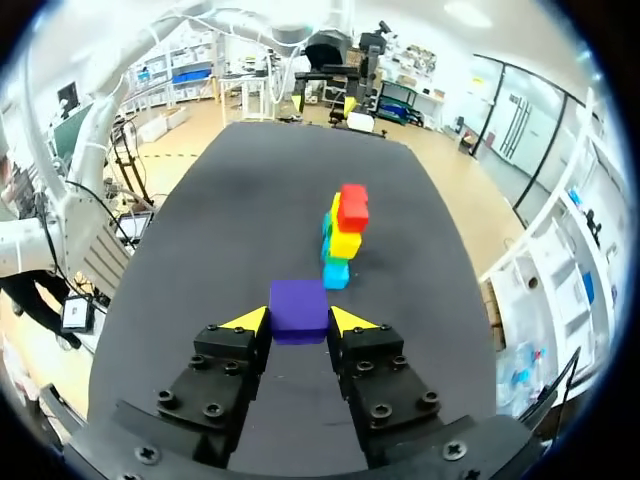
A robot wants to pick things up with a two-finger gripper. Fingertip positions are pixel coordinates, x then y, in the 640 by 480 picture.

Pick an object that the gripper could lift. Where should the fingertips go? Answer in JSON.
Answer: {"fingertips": [[318, 215], [376, 220]]}

